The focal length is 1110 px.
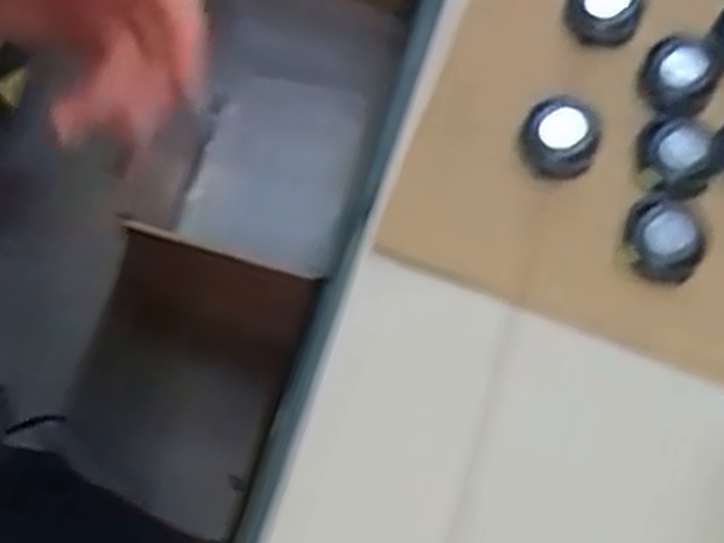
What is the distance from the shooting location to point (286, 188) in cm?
103.8

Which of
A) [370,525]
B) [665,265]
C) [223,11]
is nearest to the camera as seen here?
[665,265]

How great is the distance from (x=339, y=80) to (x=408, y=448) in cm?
62.6

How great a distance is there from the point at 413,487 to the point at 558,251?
107 mm

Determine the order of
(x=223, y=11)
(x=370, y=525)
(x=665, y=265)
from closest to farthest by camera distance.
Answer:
(x=665, y=265)
(x=370, y=525)
(x=223, y=11)

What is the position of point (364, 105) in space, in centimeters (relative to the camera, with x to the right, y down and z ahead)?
(0.2, -15.0, 100.4)

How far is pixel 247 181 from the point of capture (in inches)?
41.11

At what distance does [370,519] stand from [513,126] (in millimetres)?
160

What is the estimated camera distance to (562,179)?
40.4cm

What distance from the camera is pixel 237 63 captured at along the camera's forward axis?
1.01 meters

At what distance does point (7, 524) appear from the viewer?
0.48m

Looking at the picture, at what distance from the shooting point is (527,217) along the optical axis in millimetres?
405

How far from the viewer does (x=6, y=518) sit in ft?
1.57

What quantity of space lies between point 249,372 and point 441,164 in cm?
74.1

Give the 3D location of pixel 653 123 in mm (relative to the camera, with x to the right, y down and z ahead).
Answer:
(108, -55, 411)

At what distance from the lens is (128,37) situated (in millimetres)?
390

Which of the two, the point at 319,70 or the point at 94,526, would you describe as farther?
the point at 319,70

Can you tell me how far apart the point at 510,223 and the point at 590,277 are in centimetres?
3.5

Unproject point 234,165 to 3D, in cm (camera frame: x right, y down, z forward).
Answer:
(-12.0, -10.0, 104.3)

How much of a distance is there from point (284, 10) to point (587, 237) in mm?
640

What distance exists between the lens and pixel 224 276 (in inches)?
33.37

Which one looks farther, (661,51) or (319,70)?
(319,70)

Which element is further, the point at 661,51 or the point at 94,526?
the point at 94,526
